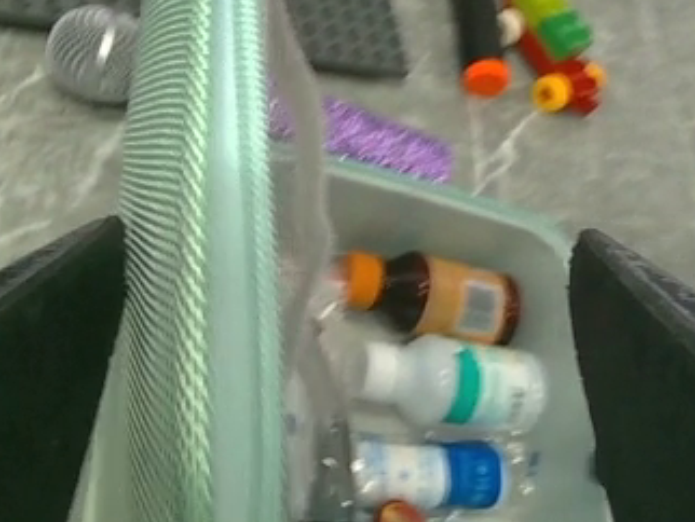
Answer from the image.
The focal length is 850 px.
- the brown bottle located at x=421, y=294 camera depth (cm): 45
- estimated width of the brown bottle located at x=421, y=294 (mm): 40
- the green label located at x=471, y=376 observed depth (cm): 42
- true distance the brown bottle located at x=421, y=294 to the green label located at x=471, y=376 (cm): 5
